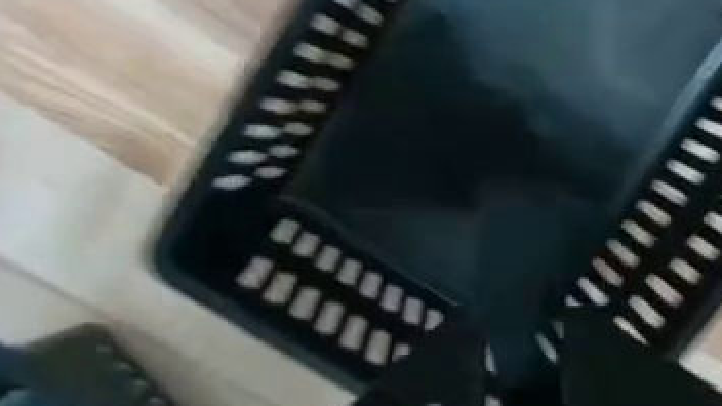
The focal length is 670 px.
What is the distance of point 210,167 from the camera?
5.63 inches

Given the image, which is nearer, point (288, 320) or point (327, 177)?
point (288, 320)

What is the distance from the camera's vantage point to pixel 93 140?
0.660 ft

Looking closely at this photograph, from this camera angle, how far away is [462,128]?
187 millimetres

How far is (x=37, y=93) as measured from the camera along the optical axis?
7.86 inches

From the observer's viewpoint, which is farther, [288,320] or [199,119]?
[199,119]

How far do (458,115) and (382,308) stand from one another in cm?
5.7

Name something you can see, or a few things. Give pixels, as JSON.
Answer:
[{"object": "black mesh tray", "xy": [519, 154]}]

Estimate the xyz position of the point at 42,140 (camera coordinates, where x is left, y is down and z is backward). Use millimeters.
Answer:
(89, -17, -203)

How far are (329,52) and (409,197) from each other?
5.3 centimetres

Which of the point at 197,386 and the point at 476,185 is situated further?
the point at 197,386

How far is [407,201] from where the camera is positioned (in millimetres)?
194

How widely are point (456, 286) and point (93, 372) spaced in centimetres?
10.2

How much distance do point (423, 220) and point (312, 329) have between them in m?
0.053

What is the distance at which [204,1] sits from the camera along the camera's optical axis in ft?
0.622

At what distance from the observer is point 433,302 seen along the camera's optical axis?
0.195 metres

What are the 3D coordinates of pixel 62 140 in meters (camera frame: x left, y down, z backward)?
(0.083, -0.017, -0.202)

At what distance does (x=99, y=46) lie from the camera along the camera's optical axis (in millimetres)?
195
